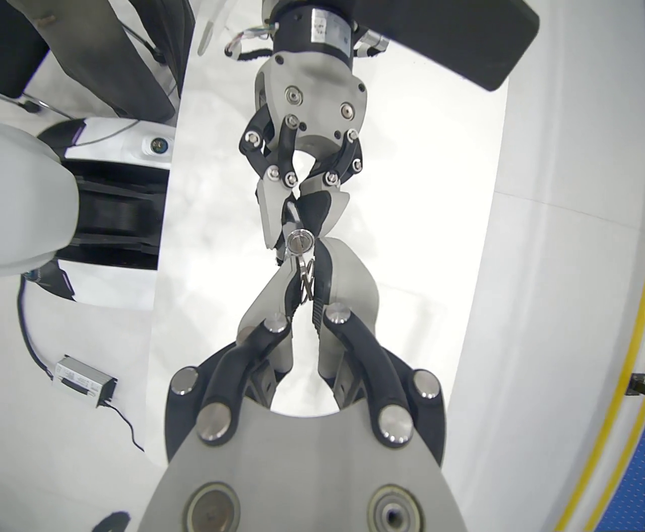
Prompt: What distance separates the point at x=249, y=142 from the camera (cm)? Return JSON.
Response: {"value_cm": 15.0}

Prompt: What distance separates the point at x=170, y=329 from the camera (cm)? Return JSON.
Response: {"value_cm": 45.1}

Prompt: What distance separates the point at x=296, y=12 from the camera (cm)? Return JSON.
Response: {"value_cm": 14.1}

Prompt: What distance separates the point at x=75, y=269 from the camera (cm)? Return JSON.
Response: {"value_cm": 70.7}

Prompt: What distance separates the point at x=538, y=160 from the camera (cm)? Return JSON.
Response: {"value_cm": 102.5}

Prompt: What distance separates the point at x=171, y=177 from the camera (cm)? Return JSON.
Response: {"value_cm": 43.1}

